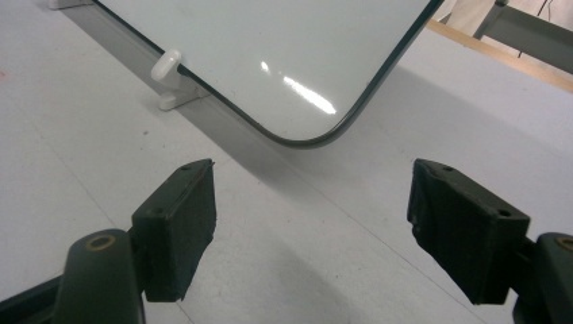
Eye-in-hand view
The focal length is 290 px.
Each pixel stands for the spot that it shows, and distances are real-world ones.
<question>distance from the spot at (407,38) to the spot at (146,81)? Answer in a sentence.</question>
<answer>The segment joining the spot at (407,38) and the spot at (146,81) has a length of 17.9 cm.</answer>
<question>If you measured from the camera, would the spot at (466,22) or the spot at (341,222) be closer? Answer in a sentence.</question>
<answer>In the depth comparison of the spot at (466,22) and the spot at (341,222), the closer one is the spot at (341,222).</answer>
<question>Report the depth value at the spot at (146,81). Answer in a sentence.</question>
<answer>From where the picture was taken, the spot at (146,81) is about 21.7 cm away.</answer>
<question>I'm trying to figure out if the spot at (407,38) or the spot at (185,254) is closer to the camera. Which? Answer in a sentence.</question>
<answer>Comparing how far the spot at (407,38) and the spot at (185,254) are from the camera, the nearer is the spot at (185,254).</answer>
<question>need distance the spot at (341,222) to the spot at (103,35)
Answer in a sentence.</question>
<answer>The estimated distance from the spot at (103,35) to the spot at (341,222) is 24.5 cm.</answer>
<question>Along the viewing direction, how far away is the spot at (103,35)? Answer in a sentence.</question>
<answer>The spot at (103,35) has a depth from the camera of 24.5 cm.</answer>
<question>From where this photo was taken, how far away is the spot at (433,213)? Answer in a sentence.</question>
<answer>Judging by eye, the spot at (433,213) is 8.6 cm from the camera.</answer>
